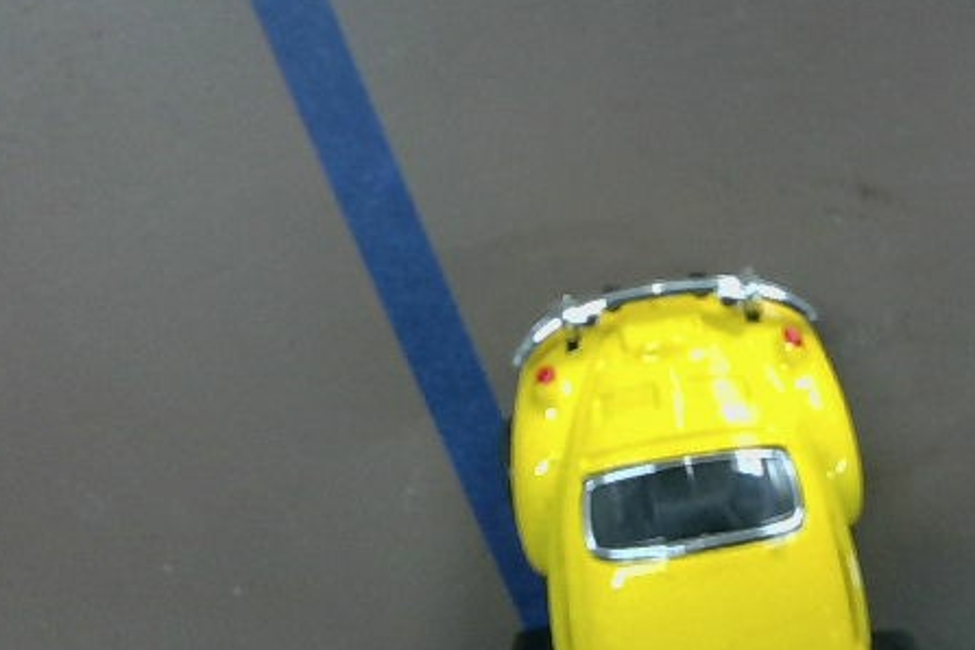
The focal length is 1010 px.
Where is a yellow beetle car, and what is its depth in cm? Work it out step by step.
Pixel: (685, 470)
Endpoints: (543, 574), (855, 556)
Span in pixels = sqrt((855 - 543)^2 + (574 - 556)^2) = 313 px
Physical span: about 4.1 cm
Depth = focal length * physical span / span in pixels = 1010 * 4.1 / 313 = 13.2 cm
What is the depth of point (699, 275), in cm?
14.9
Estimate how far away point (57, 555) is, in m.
0.160
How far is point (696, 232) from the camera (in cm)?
14.8
